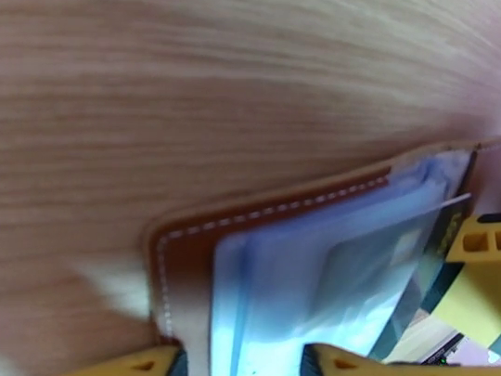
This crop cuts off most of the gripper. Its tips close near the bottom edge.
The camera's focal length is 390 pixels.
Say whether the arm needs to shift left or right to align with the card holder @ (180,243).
The answer is left.
